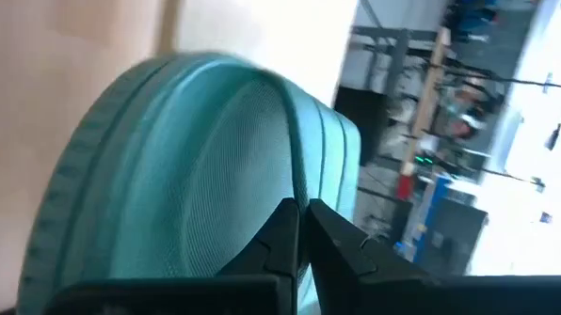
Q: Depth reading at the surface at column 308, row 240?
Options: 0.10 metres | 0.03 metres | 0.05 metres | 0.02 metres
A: 0.10 metres
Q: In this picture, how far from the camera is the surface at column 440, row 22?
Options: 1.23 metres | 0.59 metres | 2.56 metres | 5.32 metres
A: 5.32 metres
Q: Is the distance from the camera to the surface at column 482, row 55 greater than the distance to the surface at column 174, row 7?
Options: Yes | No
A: Yes
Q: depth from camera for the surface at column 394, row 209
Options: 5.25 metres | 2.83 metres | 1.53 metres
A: 2.83 metres
